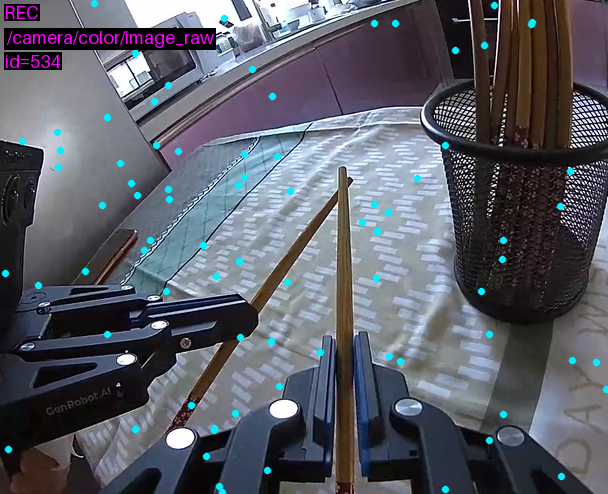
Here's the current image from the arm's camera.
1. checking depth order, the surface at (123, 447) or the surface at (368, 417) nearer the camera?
The surface at (368, 417).
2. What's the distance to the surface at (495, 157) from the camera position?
8.6 cm.
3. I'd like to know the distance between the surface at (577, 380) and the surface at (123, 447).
27.1 cm.
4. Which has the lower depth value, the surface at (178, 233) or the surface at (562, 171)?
The surface at (562, 171).
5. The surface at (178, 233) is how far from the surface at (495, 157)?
33.4 cm.
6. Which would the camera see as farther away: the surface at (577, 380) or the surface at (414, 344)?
The surface at (414, 344).
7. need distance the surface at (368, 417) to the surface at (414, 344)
9.0 cm.
